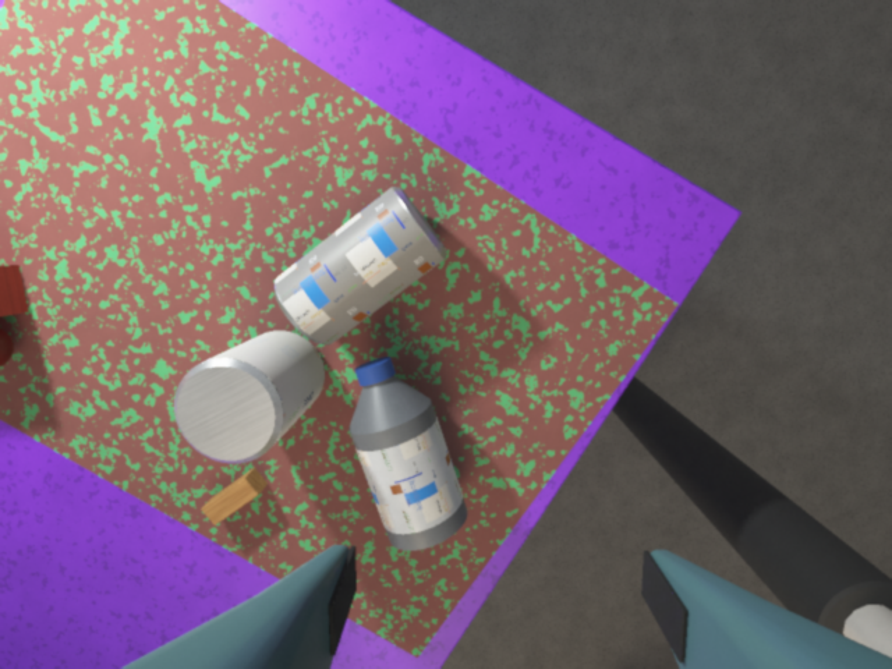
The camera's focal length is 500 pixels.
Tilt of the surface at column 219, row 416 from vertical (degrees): 90
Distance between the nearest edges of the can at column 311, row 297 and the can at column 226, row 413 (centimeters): 1.9
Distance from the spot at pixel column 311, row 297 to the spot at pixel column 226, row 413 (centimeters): 9.7
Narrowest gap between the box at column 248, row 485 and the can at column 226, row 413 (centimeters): 6.0
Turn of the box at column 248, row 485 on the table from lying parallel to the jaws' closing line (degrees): 36
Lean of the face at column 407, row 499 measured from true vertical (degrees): 89
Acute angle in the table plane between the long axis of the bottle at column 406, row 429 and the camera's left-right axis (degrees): 73
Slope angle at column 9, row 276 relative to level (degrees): 90
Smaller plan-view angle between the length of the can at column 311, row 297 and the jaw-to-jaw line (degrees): 36
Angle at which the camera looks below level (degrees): 79
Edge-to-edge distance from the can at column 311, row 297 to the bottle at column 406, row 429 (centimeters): 2.7
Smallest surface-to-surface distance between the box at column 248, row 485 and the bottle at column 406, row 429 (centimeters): 10.4
